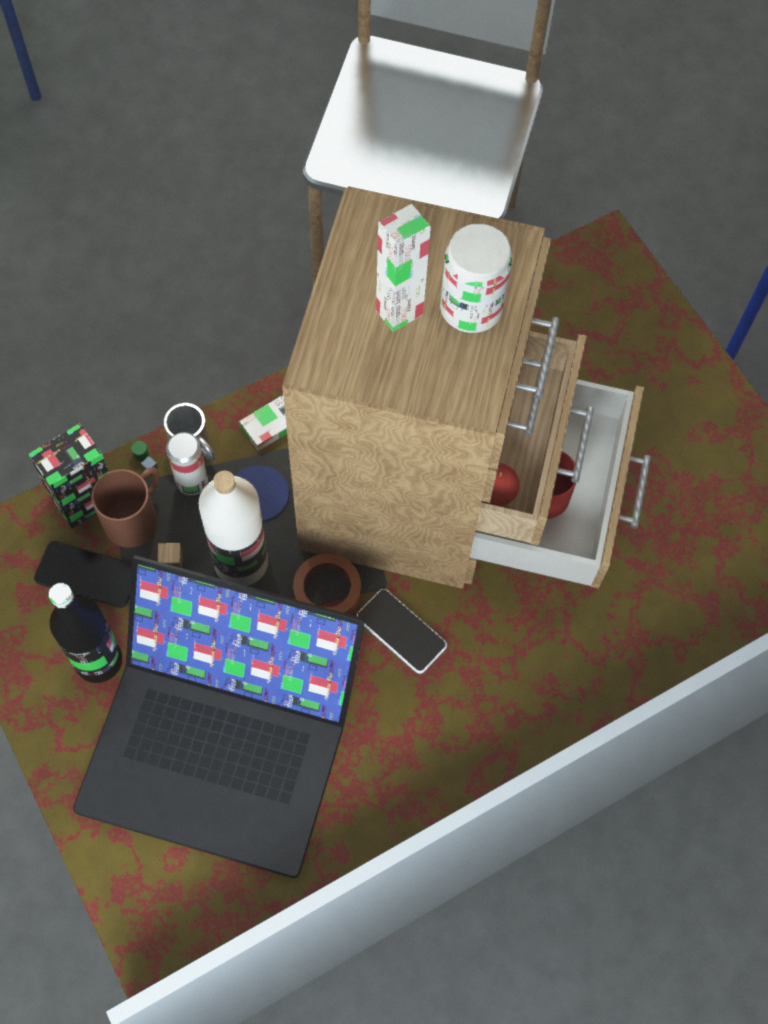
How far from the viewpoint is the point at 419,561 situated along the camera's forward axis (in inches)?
83.16

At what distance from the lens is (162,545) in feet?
7.071

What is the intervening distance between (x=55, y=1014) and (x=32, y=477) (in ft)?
3.766

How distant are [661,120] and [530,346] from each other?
170.0cm

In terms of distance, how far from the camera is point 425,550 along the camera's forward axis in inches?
81.32

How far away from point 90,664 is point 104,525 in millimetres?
240

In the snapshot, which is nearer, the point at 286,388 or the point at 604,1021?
the point at 286,388

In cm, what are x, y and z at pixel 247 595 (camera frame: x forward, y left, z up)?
(196.2, 19.9, -12.2)

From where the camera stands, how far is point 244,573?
2.117 meters

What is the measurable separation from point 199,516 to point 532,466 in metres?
0.568

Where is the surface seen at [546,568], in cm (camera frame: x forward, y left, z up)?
(203.9, -24.6, -8.6)

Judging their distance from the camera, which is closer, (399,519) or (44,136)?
(399,519)

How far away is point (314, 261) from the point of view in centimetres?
310.0

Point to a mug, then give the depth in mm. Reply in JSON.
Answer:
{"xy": [123, 502], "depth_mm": 2218}

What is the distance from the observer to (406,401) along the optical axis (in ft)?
5.548

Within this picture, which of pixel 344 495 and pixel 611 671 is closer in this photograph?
pixel 344 495

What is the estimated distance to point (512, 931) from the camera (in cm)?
266.3

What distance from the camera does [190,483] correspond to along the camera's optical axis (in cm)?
218.3
